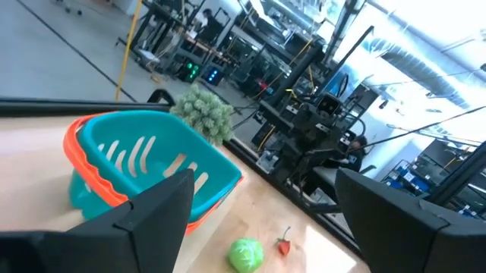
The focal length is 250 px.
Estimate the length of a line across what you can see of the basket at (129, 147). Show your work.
True size ≈ 20.2 cm
Edges: (68, 158), (239, 180)
Size in pixels = √((239 - 68)² + (180 - 158)²) = 172 px
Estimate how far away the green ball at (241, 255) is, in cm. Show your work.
True size ≈ 4.9 cm
Edges: (228, 255), (263, 255)
Size in pixels = 263 - 228 = 35 px
Depth = focal length × true size / size in pixels = 250 × 4.9 / 35 = 35.0 cm
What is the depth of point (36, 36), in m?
2.467
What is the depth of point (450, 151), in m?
3.865
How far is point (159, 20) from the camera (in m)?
4.057
